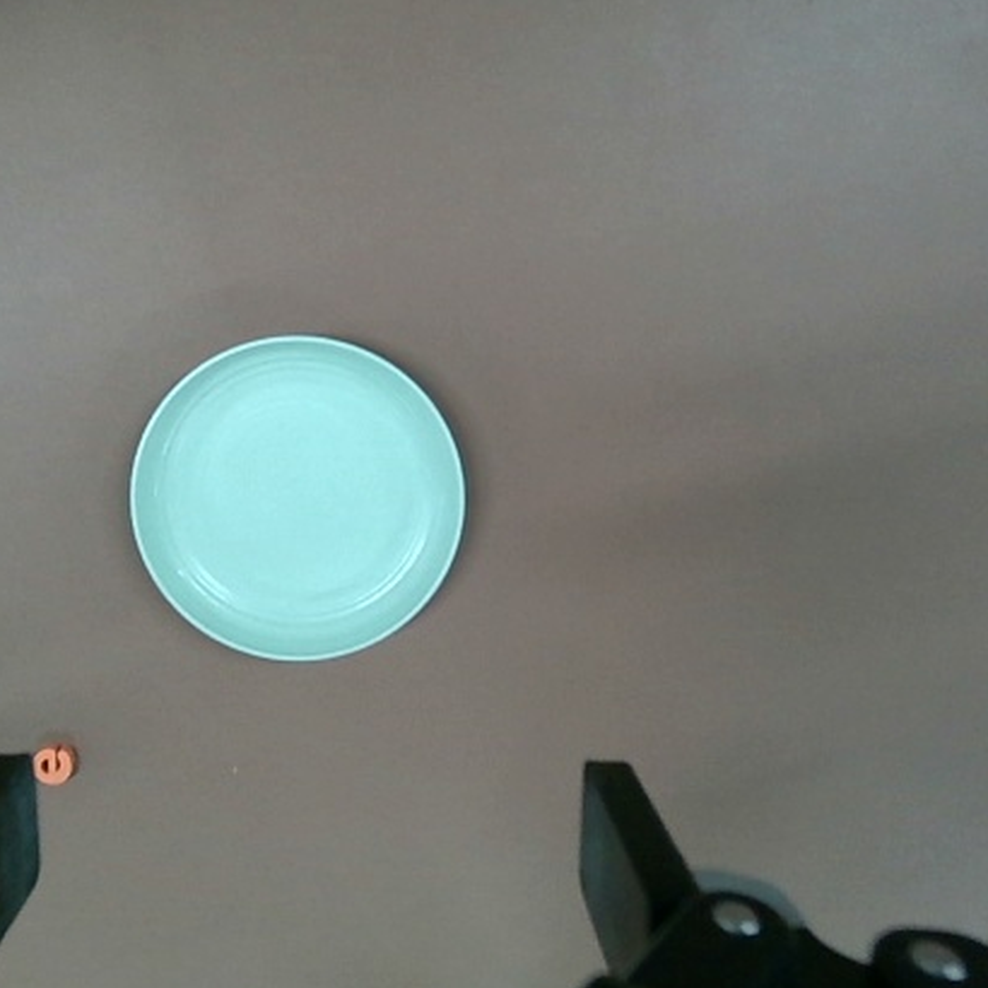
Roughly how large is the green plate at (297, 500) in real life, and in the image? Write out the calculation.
Real span: about 20.1 cm
Edge pixels: (131, 498), (466, 498)
Span in pixels = 466 - 131 = 335 px
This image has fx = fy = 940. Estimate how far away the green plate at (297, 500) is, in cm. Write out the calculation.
Depth = focal length * real span / span in pixels = 940 * 20.1 / 335 = 56.4 cm
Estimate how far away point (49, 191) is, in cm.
55.0
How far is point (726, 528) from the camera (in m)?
0.586
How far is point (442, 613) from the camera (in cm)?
59.4
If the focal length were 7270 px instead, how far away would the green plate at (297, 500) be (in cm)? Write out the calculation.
Depth = focal length * real span / span in pixels = 7270 * 20.1 / 335 = 436.2 cm
